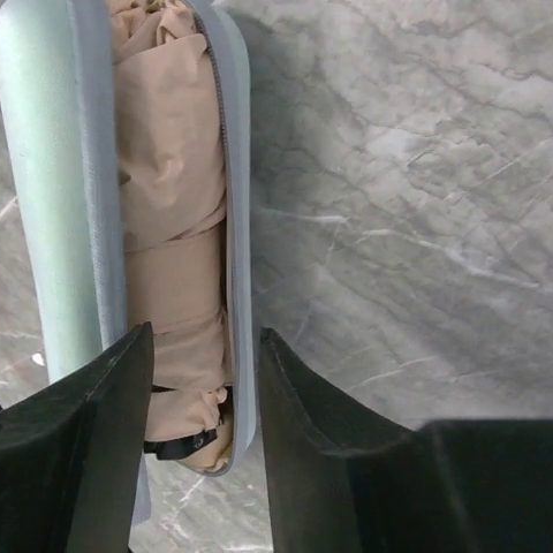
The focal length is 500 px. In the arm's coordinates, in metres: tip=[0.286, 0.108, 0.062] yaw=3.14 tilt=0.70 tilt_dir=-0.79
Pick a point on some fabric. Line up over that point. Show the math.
Fabric: pixel (167, 103)
Where the gripper would land: (243, 305)
Error right in the picture ≈ -0.014 m
Error up in the picture ≈ 0.065 m
Picture right, in the arm's axes = (cos(yaw), sin(yaw)) = (cos(3.14), sin(3.14)) = (-1.000, 0.002)
Picture up, in the arm's axes = (-sin(yaw), cos(yaw)) = (-0.002, -1.000)
Move = error right × picture right + error up × picture up = -0.014 × (-1.000, 0.002) + 0.065 × (-0.002, -1.000) = (0.014, -0.065) m
Goal = tip + move = (0.286, 0.108) + (0.014, -0.065) = (0.300, 0.043) m
Distance to move = √(0.014² + (-0.065)²) = 0.066 m
Lined up before moving (within 0.02 m)? 0.066 ≥ 0.02, so no
